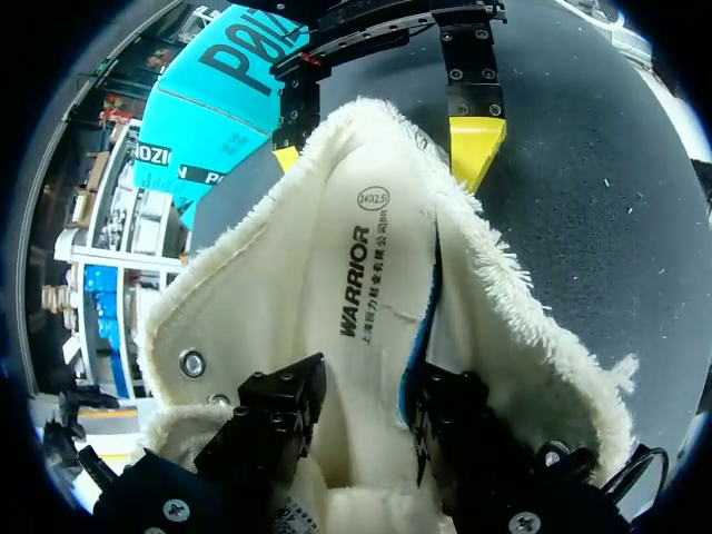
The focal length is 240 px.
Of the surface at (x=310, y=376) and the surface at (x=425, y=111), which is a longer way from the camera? surface at (x=425, y=111)
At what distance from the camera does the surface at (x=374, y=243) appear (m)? 0.106
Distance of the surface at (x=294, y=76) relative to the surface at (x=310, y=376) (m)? 0.171
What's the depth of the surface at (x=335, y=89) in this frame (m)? 0.156
